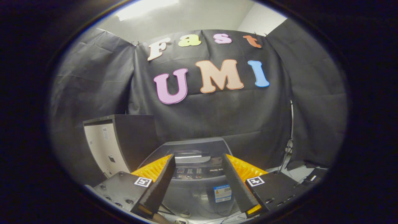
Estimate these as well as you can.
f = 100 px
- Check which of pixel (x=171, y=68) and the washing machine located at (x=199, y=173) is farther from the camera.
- It's pixel (x=171, y=68).
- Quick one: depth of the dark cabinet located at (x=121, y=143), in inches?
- 9.8 in, roughly.
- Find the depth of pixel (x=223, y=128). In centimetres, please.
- Somewhere near 71.8 cm.
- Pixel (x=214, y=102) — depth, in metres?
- 0.706 m, roughly.
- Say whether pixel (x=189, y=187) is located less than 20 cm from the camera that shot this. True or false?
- false
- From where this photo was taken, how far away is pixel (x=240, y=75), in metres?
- 0.695 m, roughly.
